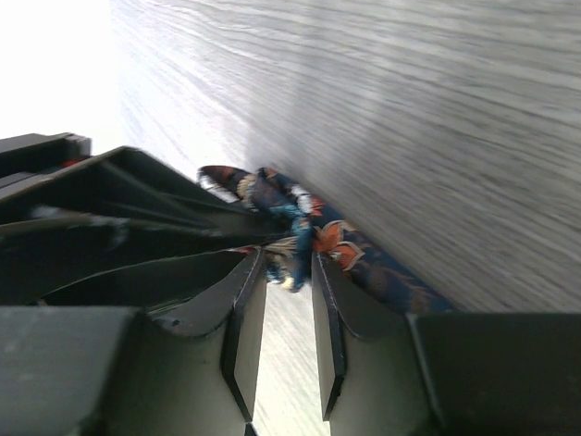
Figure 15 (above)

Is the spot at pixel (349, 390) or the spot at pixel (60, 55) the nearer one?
spot at pixel (349, 390)
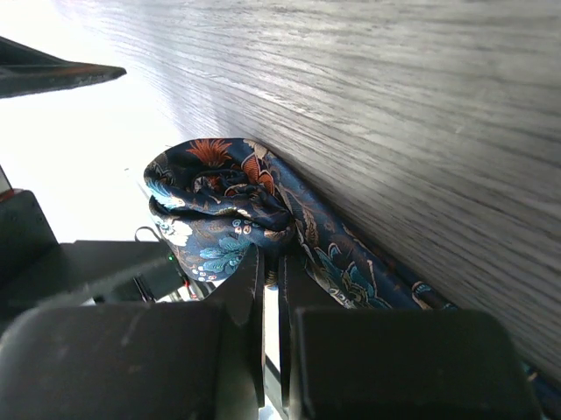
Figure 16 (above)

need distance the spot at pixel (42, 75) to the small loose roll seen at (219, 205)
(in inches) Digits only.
3.3
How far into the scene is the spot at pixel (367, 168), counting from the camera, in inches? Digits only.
3.7
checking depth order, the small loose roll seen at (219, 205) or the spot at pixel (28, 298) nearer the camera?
small loose roll seen at (219, 205)
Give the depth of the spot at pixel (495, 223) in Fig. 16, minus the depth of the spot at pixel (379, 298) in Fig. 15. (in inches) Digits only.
-1.8
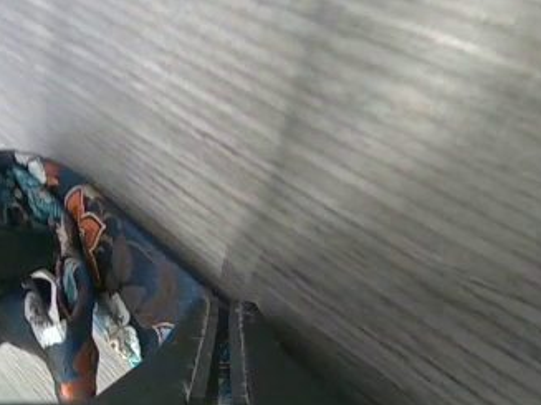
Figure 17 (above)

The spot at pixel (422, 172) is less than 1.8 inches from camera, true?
no
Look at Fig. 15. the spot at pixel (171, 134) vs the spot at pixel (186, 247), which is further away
spot at pixel (171, 134)
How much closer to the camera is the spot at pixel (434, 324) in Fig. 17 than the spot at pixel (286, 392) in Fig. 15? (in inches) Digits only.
3.9
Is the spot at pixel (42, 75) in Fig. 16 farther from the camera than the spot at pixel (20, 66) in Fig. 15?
no
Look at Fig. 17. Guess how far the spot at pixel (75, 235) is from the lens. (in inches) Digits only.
7.1
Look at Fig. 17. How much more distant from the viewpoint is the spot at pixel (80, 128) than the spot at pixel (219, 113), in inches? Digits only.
1.7
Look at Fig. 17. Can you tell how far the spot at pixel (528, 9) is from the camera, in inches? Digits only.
3.7
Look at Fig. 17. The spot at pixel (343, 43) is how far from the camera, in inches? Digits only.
4.6
